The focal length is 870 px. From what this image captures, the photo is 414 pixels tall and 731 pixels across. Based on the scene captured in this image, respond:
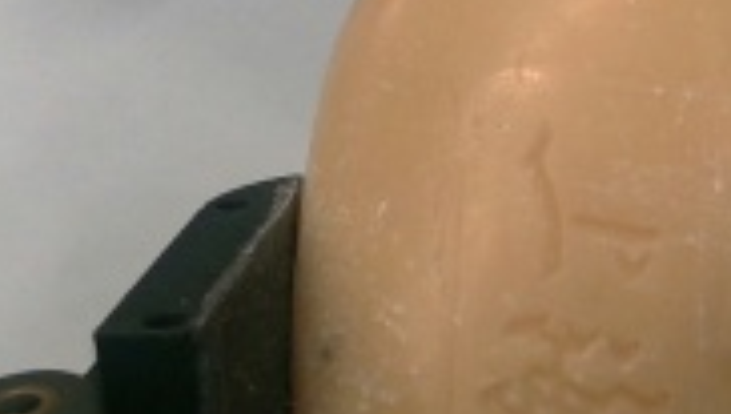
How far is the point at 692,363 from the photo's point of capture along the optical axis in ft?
0.25

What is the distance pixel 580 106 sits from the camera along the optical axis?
83mm

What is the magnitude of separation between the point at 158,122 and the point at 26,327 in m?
0.05

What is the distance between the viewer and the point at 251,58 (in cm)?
21.4

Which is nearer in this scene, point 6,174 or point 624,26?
point 624,26

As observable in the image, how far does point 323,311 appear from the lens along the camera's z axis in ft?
0.30

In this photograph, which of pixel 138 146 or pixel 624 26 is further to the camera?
pixel 138 146

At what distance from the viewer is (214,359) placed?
3.04 inches

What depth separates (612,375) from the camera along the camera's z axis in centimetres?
7.7

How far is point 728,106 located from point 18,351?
167 mm

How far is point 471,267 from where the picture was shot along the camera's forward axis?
8.1 cm

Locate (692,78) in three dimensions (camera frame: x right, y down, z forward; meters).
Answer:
(0.032, -0.013, 0.084)

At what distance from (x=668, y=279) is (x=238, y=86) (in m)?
0.15

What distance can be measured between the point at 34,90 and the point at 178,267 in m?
0.15

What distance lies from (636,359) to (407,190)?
2.8cm

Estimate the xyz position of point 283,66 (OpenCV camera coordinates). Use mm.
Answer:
(-18, -32, 212)

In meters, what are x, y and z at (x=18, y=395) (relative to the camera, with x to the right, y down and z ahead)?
(-0.029, 0.016, 0.078)

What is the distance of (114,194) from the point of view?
0.21 meters

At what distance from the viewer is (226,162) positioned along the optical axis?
0.21m
